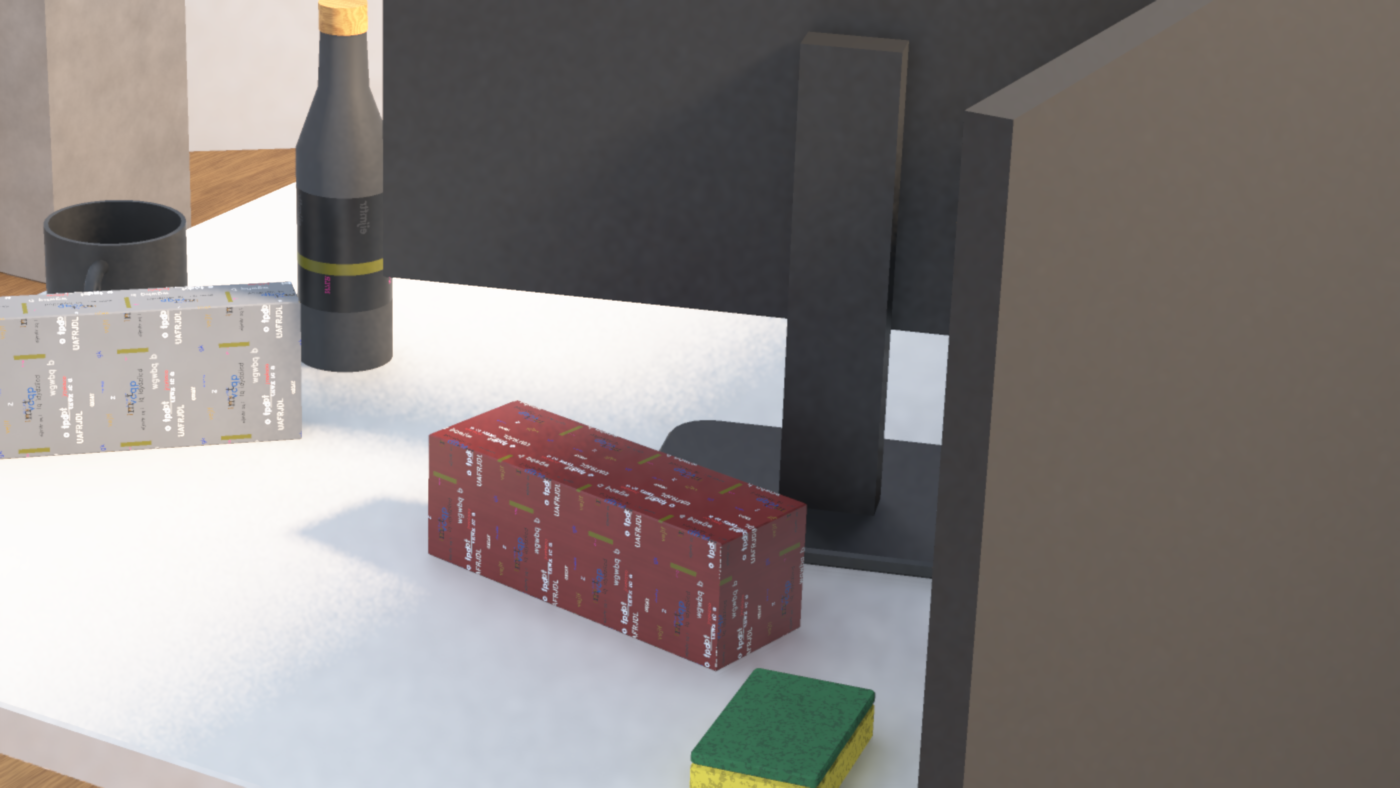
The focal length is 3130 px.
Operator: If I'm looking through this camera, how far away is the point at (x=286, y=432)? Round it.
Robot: 1.9 m
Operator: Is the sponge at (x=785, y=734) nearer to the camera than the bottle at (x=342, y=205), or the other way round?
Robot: the sponge
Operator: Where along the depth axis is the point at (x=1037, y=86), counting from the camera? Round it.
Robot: 1.2 m
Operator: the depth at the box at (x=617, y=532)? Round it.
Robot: 1.6 m
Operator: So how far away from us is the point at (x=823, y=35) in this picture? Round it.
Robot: 1.7 m
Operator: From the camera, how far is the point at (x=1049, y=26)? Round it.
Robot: 1.7 m
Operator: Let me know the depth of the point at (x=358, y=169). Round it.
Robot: 1.9 m
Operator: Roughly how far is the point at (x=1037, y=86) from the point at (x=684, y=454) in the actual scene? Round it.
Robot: 0.7 m
